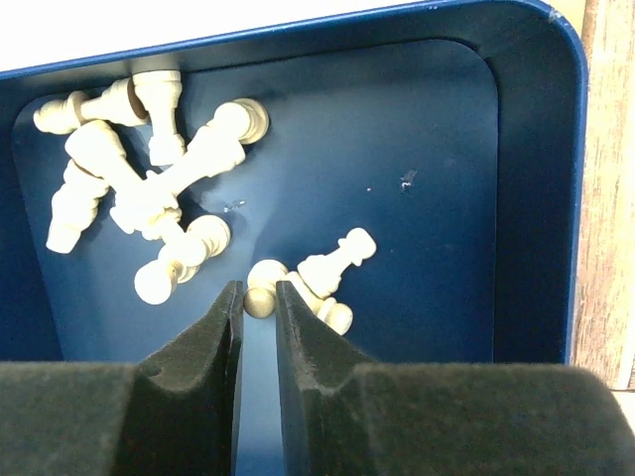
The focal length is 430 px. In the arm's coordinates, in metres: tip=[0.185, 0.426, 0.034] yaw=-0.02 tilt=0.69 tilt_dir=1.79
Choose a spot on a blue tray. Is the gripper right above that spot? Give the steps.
Blue tray: at (433, 88)
Where the gripper would land: (266, 278)
Gap right in the picture ≈ 0.055 m
Gap up in the picture ≈ 0.067 m
Picture right, in the arm's axes = (cos(yaw), sin(yaw)) = (cos(-0.02), sin(-0.02)) = (1.000, -0.020)
Picture up, in the arm's axes = (-sin(yaw), cos(yaw)) = (0.020, 1.000)
Move = gap right * picture right + gap up * picture up = 0.055 * (1.000, -0.020) + 0.067 * (0.020, 1.000) = (0.056, 0.066) m
Target = tip + move = (0.185, 0.426) + (0.056, 0.066) = (0.241, 0.492) m
Length of the move = sqrt(0.056^2 + 0.066^2) = 0.087 m
Lined up (within 0.02 m)? 0.087 >= 0.02, so no
